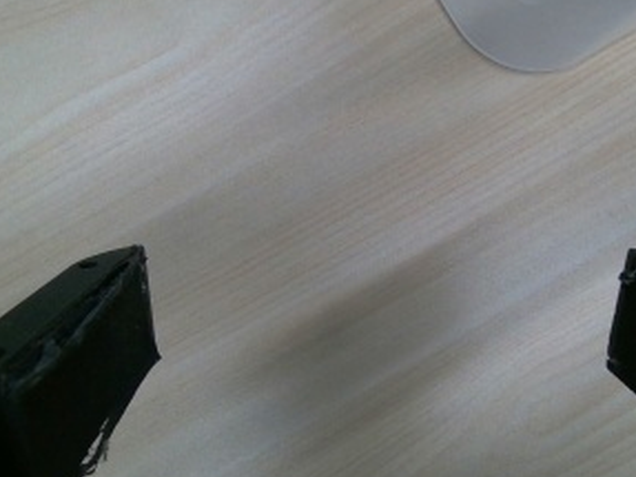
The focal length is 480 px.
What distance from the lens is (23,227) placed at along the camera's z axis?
157mm

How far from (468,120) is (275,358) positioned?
0.100m

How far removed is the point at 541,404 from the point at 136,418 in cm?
12.9

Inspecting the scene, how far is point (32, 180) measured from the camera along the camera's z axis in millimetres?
158

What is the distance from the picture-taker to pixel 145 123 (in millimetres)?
159

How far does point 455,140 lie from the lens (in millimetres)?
157

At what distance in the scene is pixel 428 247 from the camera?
0.508ft

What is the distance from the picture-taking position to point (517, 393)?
0.496 ft

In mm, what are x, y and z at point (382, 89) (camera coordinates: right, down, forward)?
(21, -49, 158)

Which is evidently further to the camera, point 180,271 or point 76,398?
point 180,271

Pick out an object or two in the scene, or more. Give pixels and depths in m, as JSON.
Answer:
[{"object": "bin", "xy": [544, 16], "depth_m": 0.158}]

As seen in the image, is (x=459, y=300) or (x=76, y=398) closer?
(x=76, y=398)

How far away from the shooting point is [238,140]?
0.158m

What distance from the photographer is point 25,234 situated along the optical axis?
0.157 meters

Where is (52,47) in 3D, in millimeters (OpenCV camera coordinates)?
(-87, -63, 161)

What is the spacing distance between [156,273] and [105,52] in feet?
0.246

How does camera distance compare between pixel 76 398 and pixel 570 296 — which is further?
pixel 570 296

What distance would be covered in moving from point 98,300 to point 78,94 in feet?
0.361
